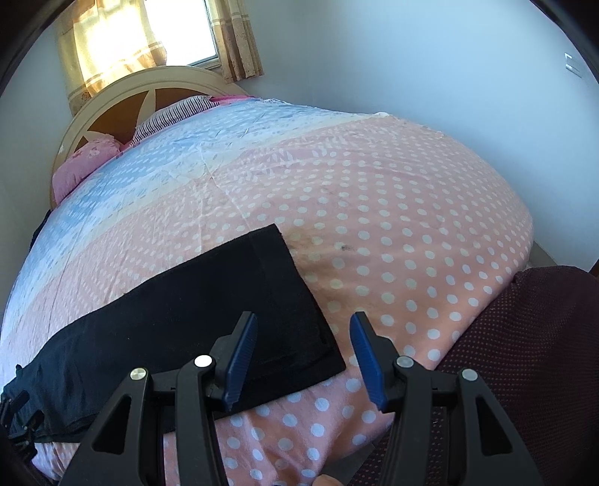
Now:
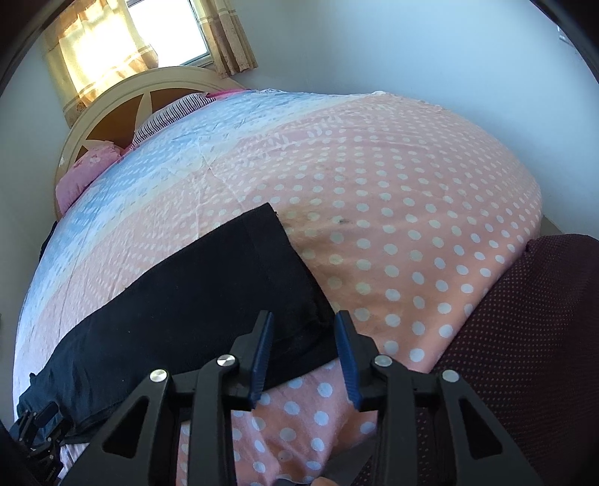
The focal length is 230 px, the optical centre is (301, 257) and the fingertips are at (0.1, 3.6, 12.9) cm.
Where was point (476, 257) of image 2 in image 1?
[465, 287]
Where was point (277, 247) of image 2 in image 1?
[281, 268]
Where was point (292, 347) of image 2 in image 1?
[294, 364]
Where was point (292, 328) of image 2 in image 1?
[293, 345]
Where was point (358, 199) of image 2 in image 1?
[360, 226]
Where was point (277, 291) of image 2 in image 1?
[281, 312]
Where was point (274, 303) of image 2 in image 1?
[277, 321]
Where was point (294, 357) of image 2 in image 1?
[294, 373]
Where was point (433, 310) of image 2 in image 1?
[423, 336]
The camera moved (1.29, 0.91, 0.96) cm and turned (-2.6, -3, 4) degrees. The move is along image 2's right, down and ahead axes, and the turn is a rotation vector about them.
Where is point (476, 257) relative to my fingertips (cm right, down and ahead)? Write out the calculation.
Match in image 1: (465, 287)
Lens distortion: too large to triangulate
Estimated depth ~ 14.7 cm
Right of the camera ~ 14.1 cm
Down from the camera ~ 0.0 cm
Offset = (right, down, depth) - fingertips = (14.1, 0.0, 14.7) - (0.1, 3.6, 12.9) = (14.0, -3.6, 1.8) cm
Would closing now pinch that exact spot? no
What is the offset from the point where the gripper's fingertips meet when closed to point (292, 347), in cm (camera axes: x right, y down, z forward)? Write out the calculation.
Match in image 1: (294, 364)
Lens distortion: small
With the camera's turn undone = (294, 364) rotated by (2.6, 3, -4) degrees = (313, 351)
Parallax in x = 313 - 292 = 21 px
Pixels from centre = 313 - 301 = 12 px
Depth = (focal length * move right - pixels from centre * move ahead) / parallax = (230 * 1.29 - 12 * 0.96) / 21 = (296.7 - 11.52) / 21 = 285.18 / 21 = 13.6 cm
Right of the camera ~ -0.6 cm
Down from the camera ~ 5.7 cm
Offset = (right, down, depth) - fingertips = (-0.6, 5.7, 13.6) - (0.1, 3.6, 12.9) = (-0.7, 2.1, 0.7) cm
Would closing now pinch that exact spot? no
